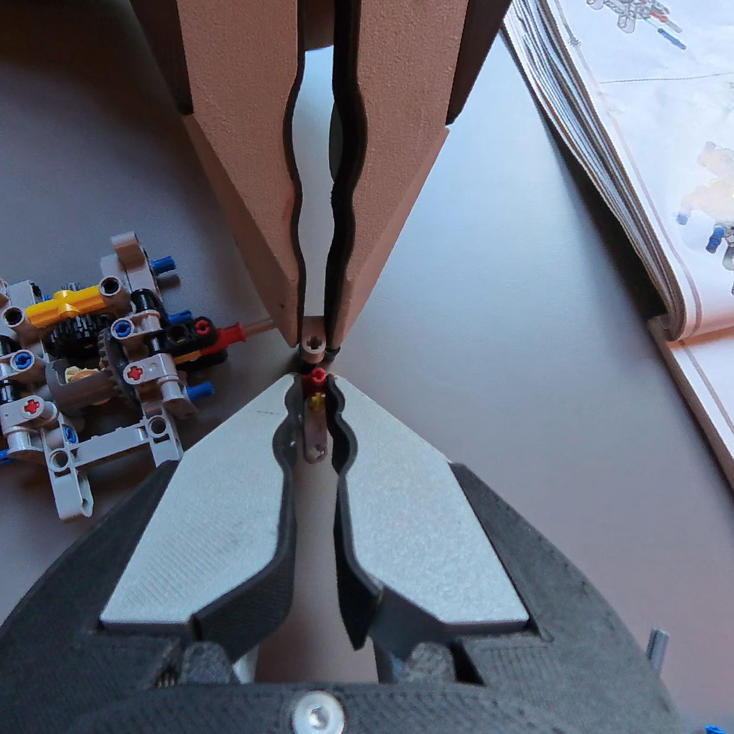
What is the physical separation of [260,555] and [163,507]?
0.02 m

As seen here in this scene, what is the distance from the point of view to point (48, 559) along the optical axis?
5.00 inches

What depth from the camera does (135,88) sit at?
0.649ft

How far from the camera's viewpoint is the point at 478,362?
7.02 inches

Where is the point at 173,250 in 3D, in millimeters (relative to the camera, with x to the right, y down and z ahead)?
(-79, -46, 174)

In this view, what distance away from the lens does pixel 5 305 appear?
13.9cm

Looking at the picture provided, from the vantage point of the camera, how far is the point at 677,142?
0.21 metres

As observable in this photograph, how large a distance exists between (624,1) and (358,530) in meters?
0.29

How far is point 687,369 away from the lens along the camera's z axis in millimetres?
186

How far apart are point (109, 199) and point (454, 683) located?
20.3 cm

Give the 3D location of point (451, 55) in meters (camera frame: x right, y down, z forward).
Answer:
(0.018, -0.069, 0.111)

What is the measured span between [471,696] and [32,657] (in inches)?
2.27

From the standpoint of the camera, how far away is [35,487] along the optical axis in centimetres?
13.4

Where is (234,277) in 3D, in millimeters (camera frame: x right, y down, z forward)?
(-54, -34, 174)

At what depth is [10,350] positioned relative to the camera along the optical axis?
0.13 metres

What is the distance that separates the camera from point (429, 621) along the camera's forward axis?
62 mm

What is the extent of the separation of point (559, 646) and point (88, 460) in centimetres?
13.3
